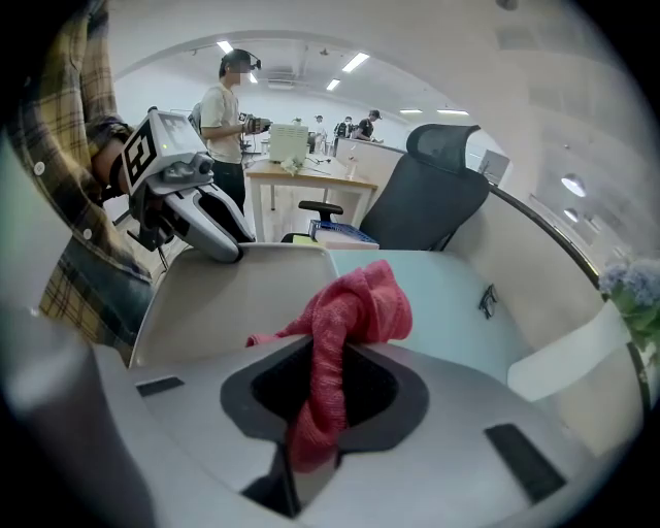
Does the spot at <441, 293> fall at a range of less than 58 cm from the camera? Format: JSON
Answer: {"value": true}
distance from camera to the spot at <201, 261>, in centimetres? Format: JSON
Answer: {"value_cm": 15.4}
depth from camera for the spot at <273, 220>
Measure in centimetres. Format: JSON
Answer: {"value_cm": 182.1}
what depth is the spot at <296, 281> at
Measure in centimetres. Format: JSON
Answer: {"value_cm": 16.2}
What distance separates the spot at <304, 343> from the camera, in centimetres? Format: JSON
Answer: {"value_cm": 8.6}
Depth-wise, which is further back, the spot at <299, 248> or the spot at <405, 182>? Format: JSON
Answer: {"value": "spot at <405, 182>"}
